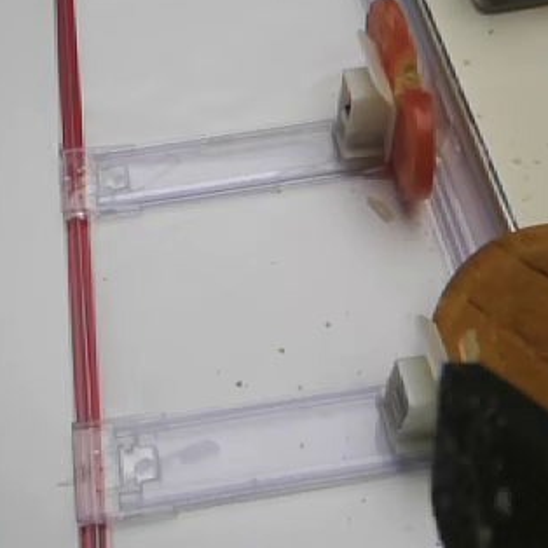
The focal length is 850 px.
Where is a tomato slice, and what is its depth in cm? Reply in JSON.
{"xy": [416, 138], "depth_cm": 34.5}
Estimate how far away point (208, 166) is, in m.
0.409
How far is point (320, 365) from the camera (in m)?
0.349
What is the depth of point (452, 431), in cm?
11.1
